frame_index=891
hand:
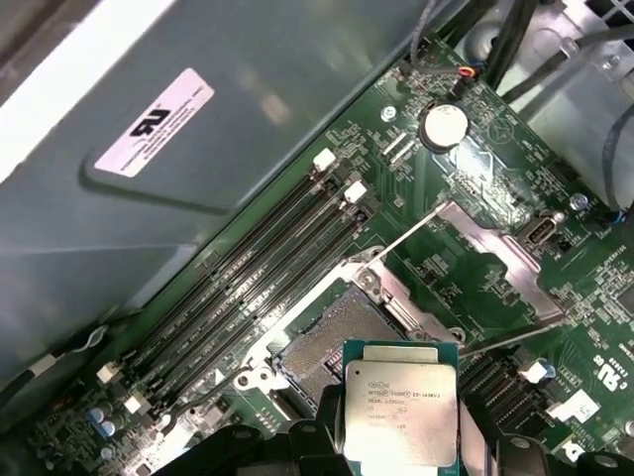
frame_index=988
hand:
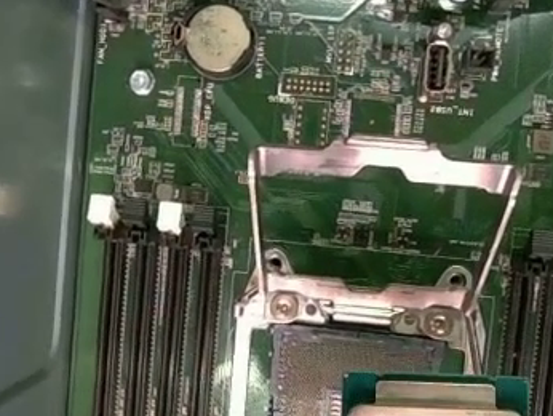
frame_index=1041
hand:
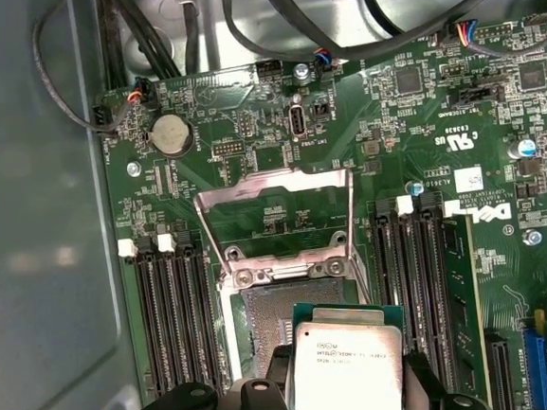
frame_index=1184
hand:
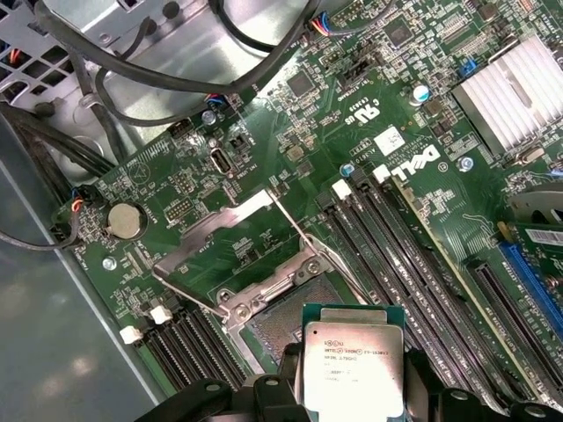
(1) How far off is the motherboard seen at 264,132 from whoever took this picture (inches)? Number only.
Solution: 7.5
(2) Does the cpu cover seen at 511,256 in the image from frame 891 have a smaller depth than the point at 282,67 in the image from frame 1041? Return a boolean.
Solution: true
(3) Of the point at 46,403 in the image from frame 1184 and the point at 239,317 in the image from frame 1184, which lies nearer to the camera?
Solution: point at 46,403 in the image from frame 1184
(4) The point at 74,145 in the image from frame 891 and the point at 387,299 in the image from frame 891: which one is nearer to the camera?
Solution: point at 74,145 in the image from frame 891
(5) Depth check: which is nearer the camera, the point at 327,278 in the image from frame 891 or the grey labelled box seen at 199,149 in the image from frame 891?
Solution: grey labelled box seen at 199,149 in the image from frame 891
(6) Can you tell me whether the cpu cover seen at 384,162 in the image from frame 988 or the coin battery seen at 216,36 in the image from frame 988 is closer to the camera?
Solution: cpu cover
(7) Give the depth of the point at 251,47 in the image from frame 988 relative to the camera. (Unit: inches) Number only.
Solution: 7.6
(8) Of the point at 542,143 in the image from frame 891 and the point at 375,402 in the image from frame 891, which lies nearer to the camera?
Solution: point at 375,402 in the image from frame 891
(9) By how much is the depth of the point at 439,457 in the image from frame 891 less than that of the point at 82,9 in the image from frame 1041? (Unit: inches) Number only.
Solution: 2.5
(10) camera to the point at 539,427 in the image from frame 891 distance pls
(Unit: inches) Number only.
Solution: 6.8
